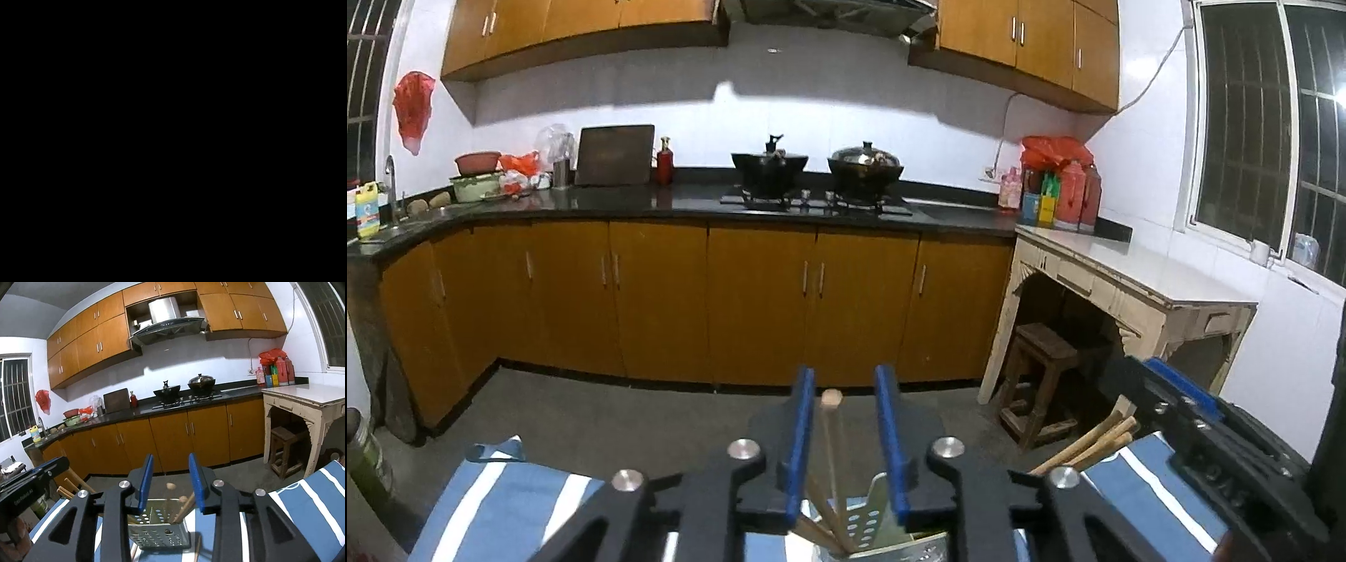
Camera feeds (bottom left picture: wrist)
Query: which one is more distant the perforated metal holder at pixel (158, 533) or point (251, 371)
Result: Point (251, 371) sits farther back.
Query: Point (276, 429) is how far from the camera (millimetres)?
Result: Looks like 1047 mm.
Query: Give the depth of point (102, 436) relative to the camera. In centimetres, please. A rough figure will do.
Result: The camera is 151 cm from point (102, 436).
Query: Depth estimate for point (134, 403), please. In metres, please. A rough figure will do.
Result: Point (134, 403) sits about 1.88 m away.
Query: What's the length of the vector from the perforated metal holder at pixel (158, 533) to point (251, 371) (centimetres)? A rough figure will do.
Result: Straight line: 204 cm.
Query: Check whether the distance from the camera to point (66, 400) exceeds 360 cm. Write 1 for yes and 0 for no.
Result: 0
